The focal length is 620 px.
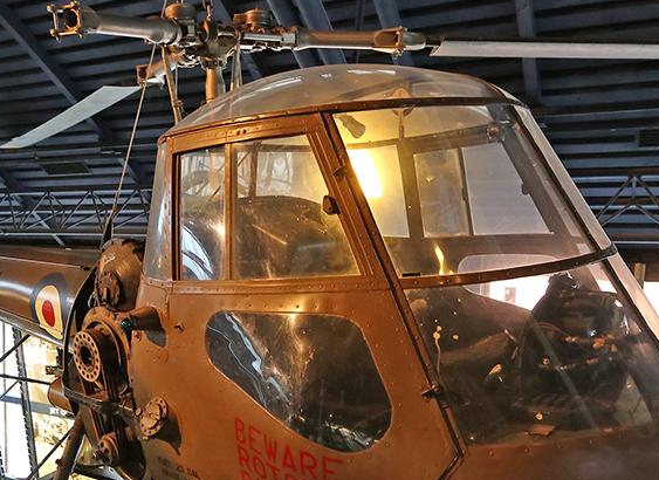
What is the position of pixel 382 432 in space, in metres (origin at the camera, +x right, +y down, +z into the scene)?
(0.17, 0.61, 1.89)

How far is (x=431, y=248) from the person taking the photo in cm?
209

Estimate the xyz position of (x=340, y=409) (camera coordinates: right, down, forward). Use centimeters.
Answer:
(3, 55, 196)

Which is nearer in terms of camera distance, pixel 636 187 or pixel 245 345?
pixel 245 345

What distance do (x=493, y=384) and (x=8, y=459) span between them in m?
15.8

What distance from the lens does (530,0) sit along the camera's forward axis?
6.68 m

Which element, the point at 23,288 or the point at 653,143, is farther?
the point at 653,143

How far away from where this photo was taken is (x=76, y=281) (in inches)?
166

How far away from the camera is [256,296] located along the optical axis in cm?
216

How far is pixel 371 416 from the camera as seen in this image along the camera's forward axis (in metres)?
1.91

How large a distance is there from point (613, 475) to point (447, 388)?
553mm

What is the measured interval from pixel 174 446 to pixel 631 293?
6.07 ft

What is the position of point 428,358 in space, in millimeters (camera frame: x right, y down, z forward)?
(305, 368, 1876)

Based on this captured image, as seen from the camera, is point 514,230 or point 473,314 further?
point 514,230

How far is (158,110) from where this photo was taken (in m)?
9.47

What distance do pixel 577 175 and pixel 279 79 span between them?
6.73m

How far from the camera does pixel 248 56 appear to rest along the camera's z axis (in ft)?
26.2

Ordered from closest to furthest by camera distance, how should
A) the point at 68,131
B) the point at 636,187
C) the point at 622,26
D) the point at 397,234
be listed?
the point at 397,234 → the point at 622,26 → the point at 636,187 → the point at 68,131

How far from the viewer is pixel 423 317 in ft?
6.33

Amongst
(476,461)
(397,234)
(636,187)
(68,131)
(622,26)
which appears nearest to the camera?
(476,461)

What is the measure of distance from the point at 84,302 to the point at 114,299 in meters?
0.65

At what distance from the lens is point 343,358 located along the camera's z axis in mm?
1965

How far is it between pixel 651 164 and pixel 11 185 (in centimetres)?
1106
